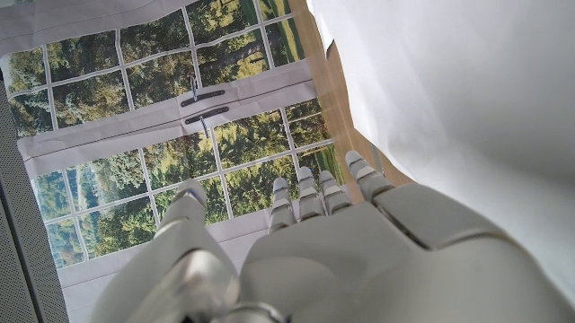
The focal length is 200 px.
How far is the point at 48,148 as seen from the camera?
52.4 cm

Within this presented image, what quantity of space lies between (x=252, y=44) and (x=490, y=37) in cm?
55.5

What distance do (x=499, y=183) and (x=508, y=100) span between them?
0.042 metres

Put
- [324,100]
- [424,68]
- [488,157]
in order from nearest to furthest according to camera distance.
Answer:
[488,157] → [424,68] → [324,100]

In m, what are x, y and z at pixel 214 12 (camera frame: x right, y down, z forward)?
(-0.190, -0.392, 0.552)

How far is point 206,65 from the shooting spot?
1.787ft

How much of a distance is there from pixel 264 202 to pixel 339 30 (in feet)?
1.281

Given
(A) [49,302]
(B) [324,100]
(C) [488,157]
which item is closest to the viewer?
(C) [488,157]

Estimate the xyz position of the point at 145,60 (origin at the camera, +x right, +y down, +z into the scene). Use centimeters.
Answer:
(-38.0, -26.8, 55.0)

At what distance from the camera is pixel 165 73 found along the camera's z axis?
0.545 meters

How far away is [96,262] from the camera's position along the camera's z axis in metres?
0.524

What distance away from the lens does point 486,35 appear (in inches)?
3.25

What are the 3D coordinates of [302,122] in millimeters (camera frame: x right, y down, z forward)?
(51, -108, 533)

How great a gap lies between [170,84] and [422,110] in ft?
1.950

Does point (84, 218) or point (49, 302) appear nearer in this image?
point (84, 218)

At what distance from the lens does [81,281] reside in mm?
523

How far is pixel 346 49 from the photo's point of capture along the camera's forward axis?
0.241 metres

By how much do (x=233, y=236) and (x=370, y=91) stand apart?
0.454 meters

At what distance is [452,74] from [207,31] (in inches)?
24.22

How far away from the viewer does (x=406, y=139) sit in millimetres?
178

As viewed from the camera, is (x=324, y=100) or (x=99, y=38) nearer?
(x=324, y=100)

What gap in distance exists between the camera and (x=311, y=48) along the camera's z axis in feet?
1.448

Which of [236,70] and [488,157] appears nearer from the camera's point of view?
[488,157]
